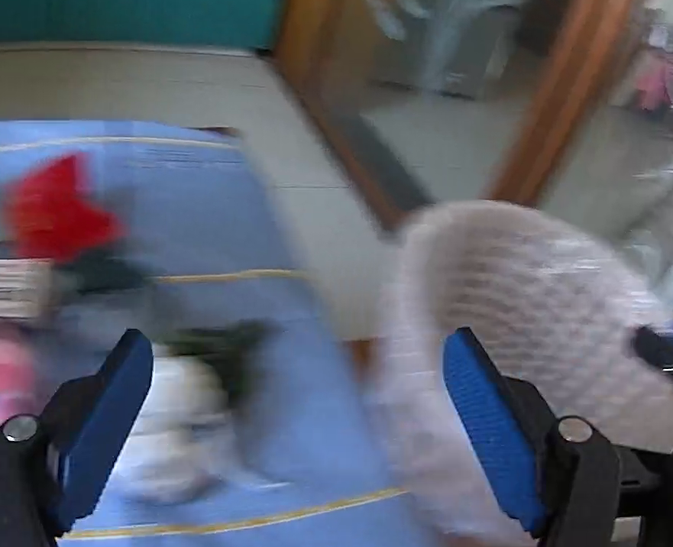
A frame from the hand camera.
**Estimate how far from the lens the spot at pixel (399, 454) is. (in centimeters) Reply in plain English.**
The camera sees the spot at pixel (399, 454) at a depth of 24.0 cm.

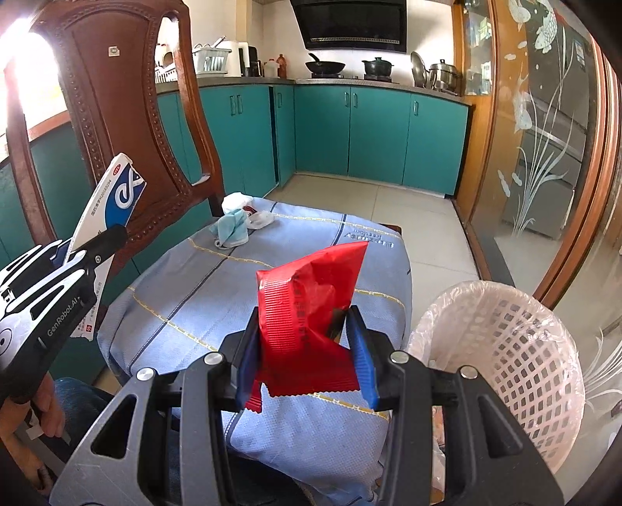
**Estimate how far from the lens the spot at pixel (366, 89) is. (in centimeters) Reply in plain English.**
The camera sees the spot at pixel (366, 89) at a depth of 132.1 cm.

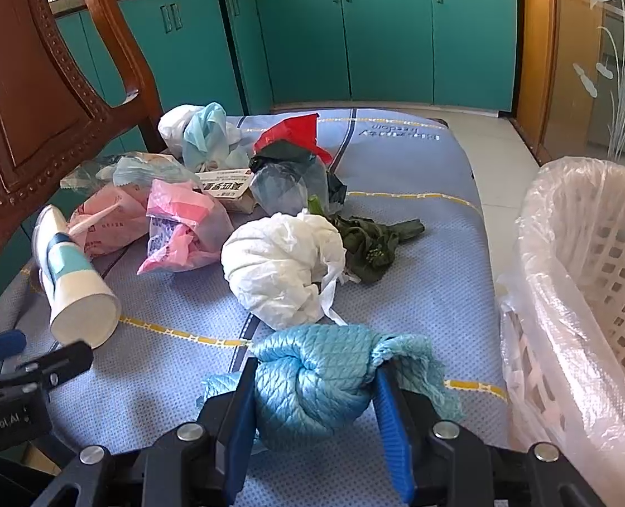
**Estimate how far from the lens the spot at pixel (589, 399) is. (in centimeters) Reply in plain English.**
The camera sees the spot at pixel (589, 399) at a depth of 8.1 cm.

